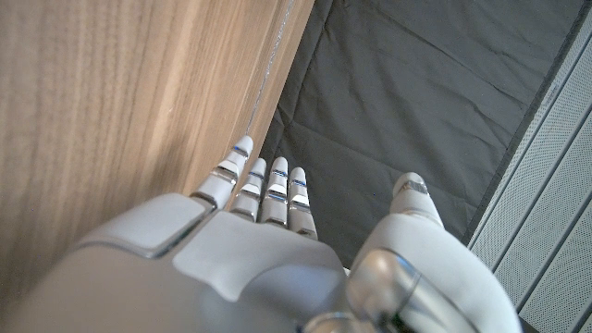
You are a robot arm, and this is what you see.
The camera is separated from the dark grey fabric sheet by 659 mm.
